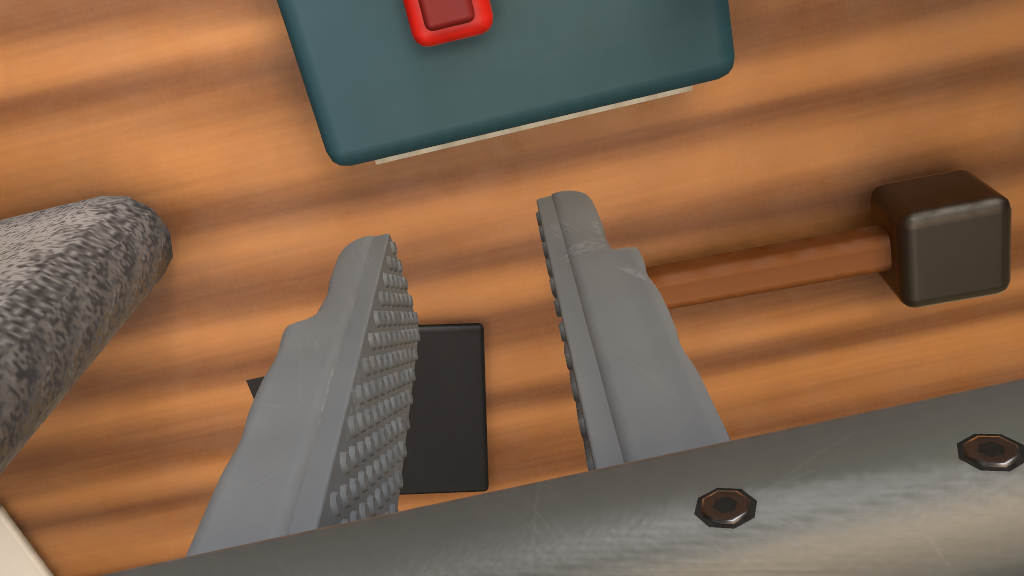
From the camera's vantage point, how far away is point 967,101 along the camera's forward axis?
1.921 feet

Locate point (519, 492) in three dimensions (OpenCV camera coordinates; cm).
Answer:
(0.1, 1.8, 7.5)

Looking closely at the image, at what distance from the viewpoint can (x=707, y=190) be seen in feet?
1.98

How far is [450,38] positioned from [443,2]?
0.02 m

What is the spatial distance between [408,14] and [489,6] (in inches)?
1.66

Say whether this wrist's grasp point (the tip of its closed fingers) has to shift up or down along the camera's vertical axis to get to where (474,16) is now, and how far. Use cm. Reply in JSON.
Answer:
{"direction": "up", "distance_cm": 13.4}

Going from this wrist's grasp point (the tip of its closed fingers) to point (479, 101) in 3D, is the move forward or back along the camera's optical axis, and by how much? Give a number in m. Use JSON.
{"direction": "forward", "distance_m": 0.296}

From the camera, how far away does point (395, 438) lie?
14.4 centimetres

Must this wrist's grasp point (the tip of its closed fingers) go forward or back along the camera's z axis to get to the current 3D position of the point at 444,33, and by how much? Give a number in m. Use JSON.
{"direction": "forward", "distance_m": 0.263}

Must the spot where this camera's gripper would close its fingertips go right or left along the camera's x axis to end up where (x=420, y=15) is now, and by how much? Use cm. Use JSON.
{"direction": "left", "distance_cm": 3.9}

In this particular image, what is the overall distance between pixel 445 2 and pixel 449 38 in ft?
0.07

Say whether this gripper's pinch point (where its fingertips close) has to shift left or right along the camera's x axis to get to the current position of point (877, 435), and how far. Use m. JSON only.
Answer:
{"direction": "right", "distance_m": 0.038}

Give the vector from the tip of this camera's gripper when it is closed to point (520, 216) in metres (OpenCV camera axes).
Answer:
(0.014, -0.045, 0.420)

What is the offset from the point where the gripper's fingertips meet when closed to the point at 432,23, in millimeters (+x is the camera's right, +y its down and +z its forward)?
(-33, -129, 253)

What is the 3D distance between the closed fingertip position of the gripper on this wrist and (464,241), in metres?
0.43

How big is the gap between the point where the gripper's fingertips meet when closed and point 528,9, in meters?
0.31

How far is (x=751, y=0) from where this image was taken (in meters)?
0.55

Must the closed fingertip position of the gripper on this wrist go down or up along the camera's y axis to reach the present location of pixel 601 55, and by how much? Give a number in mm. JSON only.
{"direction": "up", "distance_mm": 123}

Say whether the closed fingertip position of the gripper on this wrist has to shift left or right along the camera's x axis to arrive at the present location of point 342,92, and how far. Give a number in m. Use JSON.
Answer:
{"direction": "left", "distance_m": 0.086}

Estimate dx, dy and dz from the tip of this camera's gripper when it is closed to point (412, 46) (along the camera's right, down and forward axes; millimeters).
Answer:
(-46, -126, 282)
